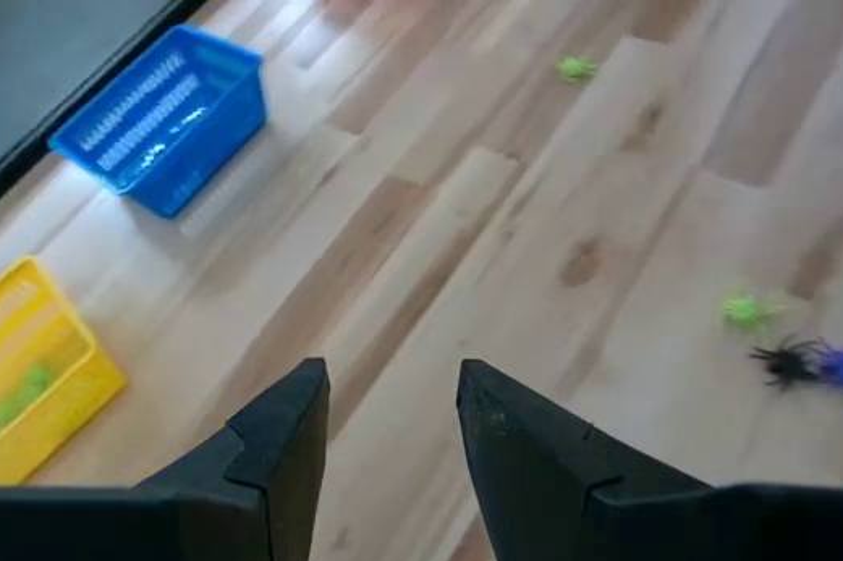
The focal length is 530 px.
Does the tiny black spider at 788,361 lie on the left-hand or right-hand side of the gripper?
right

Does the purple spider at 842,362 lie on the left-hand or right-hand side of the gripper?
right

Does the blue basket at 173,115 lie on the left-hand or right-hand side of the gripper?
left

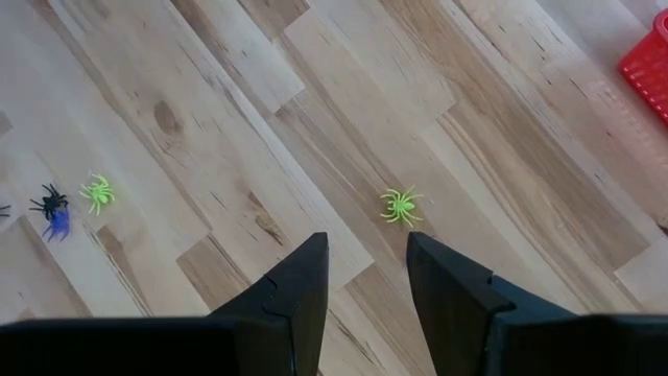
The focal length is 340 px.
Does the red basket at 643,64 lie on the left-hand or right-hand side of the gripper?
right

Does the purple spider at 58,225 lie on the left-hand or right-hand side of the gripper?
left

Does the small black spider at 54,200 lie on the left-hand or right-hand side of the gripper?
left

